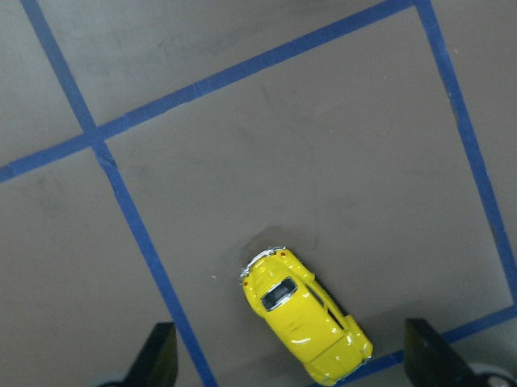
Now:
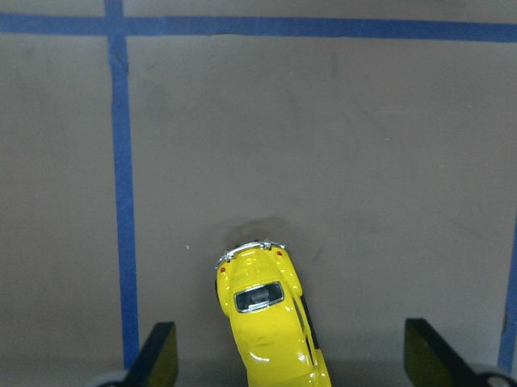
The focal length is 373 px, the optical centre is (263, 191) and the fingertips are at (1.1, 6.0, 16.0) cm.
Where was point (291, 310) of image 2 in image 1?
[307, 294]
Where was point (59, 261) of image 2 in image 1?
[123, 324]
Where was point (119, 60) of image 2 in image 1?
[107, 159]
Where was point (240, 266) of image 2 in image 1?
[257, 276]
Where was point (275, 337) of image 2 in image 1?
[301, 319]
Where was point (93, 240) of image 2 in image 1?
[142, 299]
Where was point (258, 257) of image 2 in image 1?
[267, 263]
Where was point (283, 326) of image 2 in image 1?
[305, 308]
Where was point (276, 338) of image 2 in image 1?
[303, 319]
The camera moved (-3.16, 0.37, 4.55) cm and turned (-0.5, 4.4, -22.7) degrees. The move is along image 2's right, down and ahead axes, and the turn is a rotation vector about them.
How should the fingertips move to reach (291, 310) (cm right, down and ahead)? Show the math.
In image 1: (307, 294)
Lens distortion: small
With the camera's turn undone = (307, 294) rotated by (0.5, -4.4, 22.7) degrees = (237, 294)
Parallax in x = 237 − 291 = -54 px
Pixels from centre = 237 − 263 = -26 px
Depth = (focal length × move right − pixels from centre × move ahead) ÷ parallax = (373 × (-3.16) − (-26) × 4.55) ÷ (-54) = (-1178.68 − (-118.3)) ÷ (-54) = -1060.38 ÷ (-54) = 19.6 cm
Right of the camera = (x − centre x) × depth ÷ focal length = (291 − 263) × 19.6 ÷ 373 = 1.5 cm
Down from the camera = (y − centre y) × depth ÷ focal length = (310 − 191) × 19.6 ÷ 373 = 6.3 cm
Offset = (right, down, depth) − fingertips = (1.5, 6.3, 19.6) − (1.1, 6.0, 16.0) = (0.4, 0.3, 3.6) cm
Is that point where the fingertips would close? no
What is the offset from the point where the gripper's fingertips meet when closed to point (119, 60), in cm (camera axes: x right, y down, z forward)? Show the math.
In image 1: (107, 159)
Lens distortion: small
With the camera's turn undone = (107, 159) rotated by (0.5, -4.4, 22.7) degrees = (99, 89)
Parallax in y = 89 − 60 = 29 px
Pixels from centre = 89 − 191 = -102 px
Depth = (focal length × move down − pixels from centre × move ahead) ÷ parallax = (373 × 0.37 − (-102) × 4.55) ÷ 29 = (138.01 − (-464.1)) ÷ 29 = 602.11 ÷ 29 = 20.8 cm
Right of the camera = (x − centre x) × depth ÷ focal length = (119 − 263) × 20.8 ÷ 373 = -8.0 cm
Down from the camera = (y − centre y) × depth ÷ focal length = (60 − 191) × 20.8 ÷ 373 = -7.3 cm
Offset = (right, down, depth) − fingertips = (-8.0, -7.3, 20.8) − (1.1, 6.0, 16.0) = (-9.1, -13.3, 4.8) cm
Is that point where the fingertips would close? no
